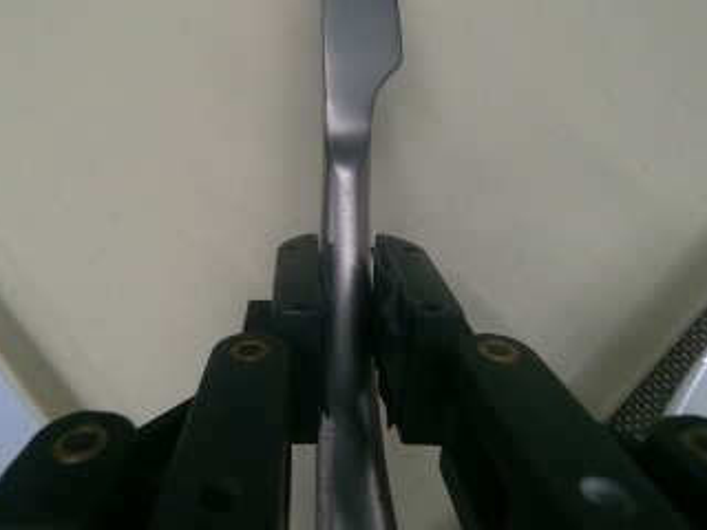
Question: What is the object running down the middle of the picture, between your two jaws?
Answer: It is a metal table knife.

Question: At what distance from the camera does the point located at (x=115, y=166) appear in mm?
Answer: 144 mm

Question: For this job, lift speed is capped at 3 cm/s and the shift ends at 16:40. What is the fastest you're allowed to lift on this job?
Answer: 3 cm/s

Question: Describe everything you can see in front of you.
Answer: My black jaws are on either side of the handle of a silver metal knife, with its blade pointing toward the top of the picture. Behind it is a plain cream surface, and at the lower right there is a dark woven-looking patch with the edge of something white.

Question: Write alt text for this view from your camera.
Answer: A black two-jawed gripper around the handle of a silver knife, above a plain cream surface.

